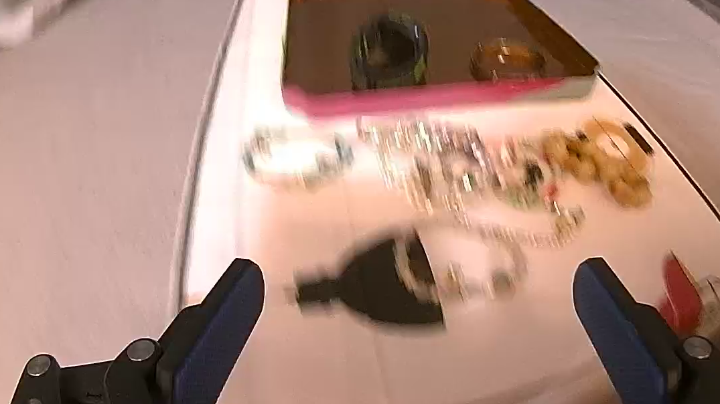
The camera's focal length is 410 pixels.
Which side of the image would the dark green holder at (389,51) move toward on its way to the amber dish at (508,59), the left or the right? Right.
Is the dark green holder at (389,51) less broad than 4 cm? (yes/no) No.
